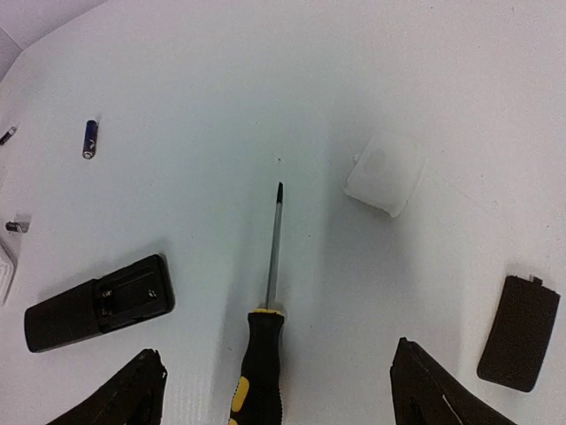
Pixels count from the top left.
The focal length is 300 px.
Reaching the screwdriver at (256, 402) means the fingers travel 1 centimetre left, 5 centimetres down and 1 centimetre forward.
The planar move that aligns the end effector with the black cover at (519, 336) is 13 centimetres right and 2 centimetres down.
